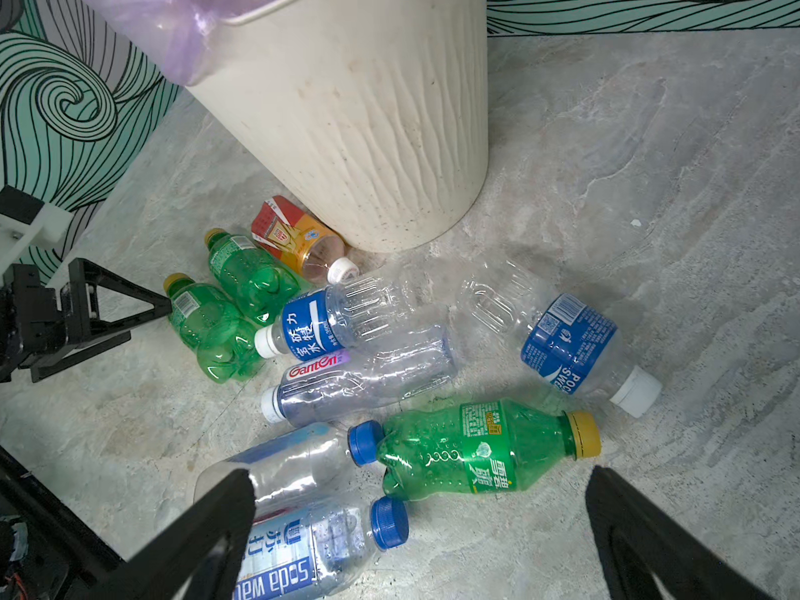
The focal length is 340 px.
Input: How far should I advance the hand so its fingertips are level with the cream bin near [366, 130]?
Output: The approach-axis offset between the TCP and the cream bin near [366, 130] is 193 millimeters.
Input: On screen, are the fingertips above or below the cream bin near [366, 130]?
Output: In the shot, the fingertips are below the cream bin near [366, 130].
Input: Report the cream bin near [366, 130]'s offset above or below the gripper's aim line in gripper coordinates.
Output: The TCP, moving up or down in the tool frame to center on the cream bin near [366, 130], needs to go 77 millimeters up.
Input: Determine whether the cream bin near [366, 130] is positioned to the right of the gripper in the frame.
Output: Nope.
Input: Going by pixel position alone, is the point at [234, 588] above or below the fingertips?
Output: The point at [234, 588] appears below the fingertips in the photo.
